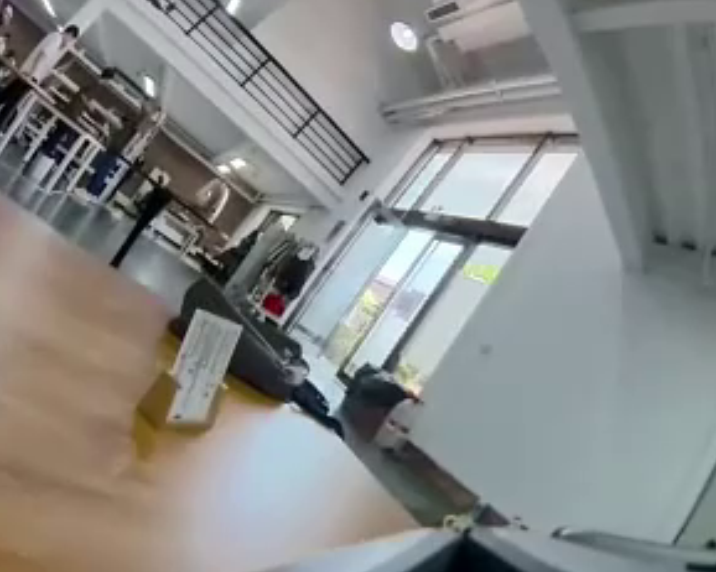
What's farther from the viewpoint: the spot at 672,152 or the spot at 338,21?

The spot at 338,21.

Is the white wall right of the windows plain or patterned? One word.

Plain

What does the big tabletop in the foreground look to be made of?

It looks like wood or a wood-effect laminate.

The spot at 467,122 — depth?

Around 525 centimetres.

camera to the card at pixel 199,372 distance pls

Around 47 centimetres.

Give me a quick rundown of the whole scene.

It's a tilted view of a bright, high-ceilinged workspace with a table in the foreground and a white printed card standing on it. Tall windows and glass doors are in the middle, with a plain white wall to the right. At upper left there's a black-railed upper level, with workbenches and a person below it.

